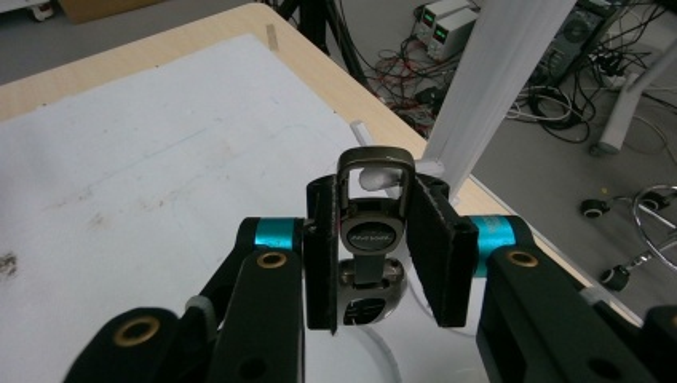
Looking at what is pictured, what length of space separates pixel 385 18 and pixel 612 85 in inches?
41.65

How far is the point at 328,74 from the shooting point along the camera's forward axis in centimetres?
47.3

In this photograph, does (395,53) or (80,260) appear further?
(395,53)

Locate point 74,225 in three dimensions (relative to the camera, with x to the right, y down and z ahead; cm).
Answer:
(-24.0, 3.2, 31.3)

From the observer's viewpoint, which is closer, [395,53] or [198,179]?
[198,179]

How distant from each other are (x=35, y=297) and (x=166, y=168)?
0.149 metres

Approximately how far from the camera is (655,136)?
1364mm

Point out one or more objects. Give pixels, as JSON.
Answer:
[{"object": "key fob", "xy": [372, 229]}]

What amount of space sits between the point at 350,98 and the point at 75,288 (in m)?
0.347

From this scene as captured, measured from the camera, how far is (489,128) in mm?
110

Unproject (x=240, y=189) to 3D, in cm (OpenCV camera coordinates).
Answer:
(-9.7, -0.2, 34.5)

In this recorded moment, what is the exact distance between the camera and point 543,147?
129.5cm

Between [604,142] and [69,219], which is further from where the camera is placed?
[604,142]

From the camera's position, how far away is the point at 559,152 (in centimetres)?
128.9

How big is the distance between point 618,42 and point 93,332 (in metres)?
2.140

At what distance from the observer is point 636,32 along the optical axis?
1652 millimetres

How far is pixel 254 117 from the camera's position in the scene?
0.399 m

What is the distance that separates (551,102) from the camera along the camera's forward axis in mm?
1419
